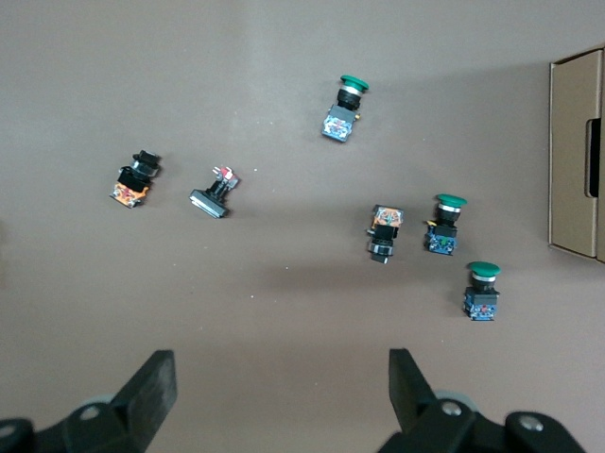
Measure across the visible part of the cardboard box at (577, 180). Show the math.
Physical span ≈ 23.6 cm
Endpoints: (577, 55), (577, 253)
Span in pixels = 253 - 55 = 198 px
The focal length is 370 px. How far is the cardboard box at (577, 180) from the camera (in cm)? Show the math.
Distance = focal length * physical span / span in pixels = 370 * 23.6 / 198 = 44.1 cm
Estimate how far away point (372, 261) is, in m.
0.520
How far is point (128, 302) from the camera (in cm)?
54.3
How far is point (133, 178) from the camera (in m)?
0.480
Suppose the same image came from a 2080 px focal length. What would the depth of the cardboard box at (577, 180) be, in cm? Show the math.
Distance = focal length * physical span / span in pixels = 2080 * 23.6 / 198 = 247.9 cm
